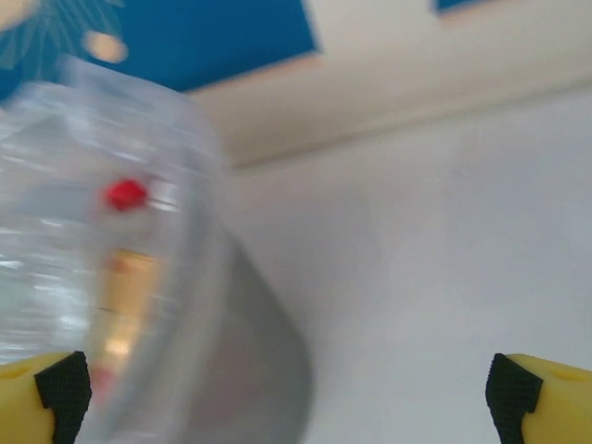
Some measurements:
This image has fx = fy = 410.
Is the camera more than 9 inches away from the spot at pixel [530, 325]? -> Yes.
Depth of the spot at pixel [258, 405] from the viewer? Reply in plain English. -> The depth of the spot at pixel [258, 405] is 12.5 inches.
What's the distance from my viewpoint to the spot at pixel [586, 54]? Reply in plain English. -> The spot at pixel [586, 54] sits 19.2 inches from the camera.
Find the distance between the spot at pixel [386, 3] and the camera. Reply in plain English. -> The spot at pixel [386, 3] lies at roughly 16.9 inches from the camera.
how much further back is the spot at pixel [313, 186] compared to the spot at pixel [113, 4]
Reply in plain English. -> In this image, the spot at pixel [313, 186] is behind the spot at pixel [113, 4] by roughly 4.4 inches.
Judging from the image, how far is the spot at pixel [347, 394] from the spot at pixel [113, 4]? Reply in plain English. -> A straight line from the spot at pixel [347, 394] to the spot at pixel [113, 4] would be 17.9 inches long.
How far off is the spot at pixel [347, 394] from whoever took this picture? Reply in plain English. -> The distance from the camera to the spot at pixel [347, 394] is 15.0 inches.
